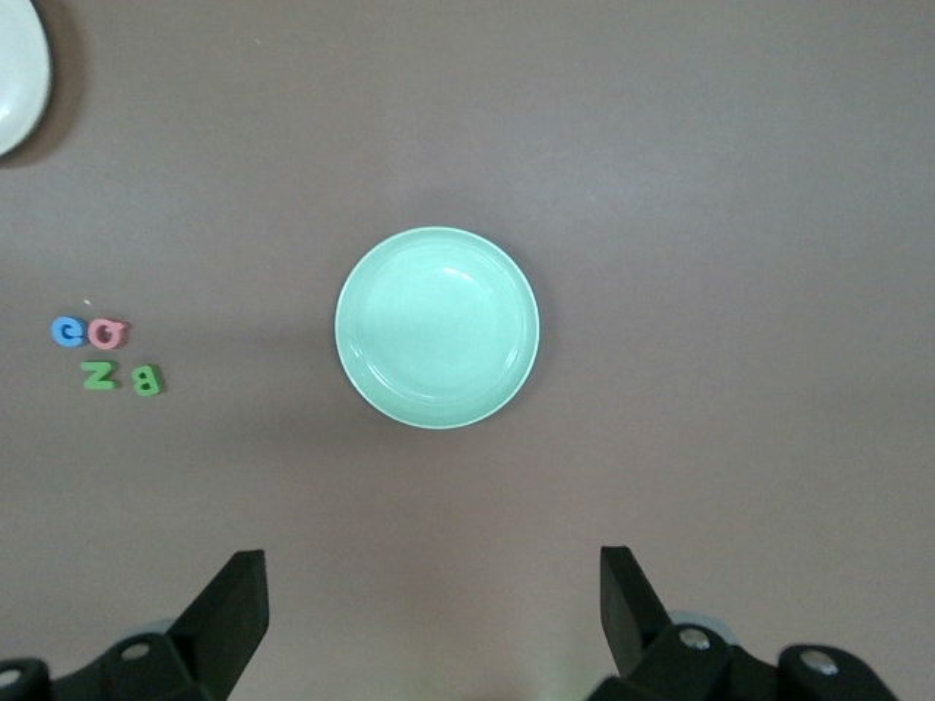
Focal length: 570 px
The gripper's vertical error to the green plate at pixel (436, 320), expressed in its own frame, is 45 mm up.
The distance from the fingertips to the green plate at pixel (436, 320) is 413 mm.
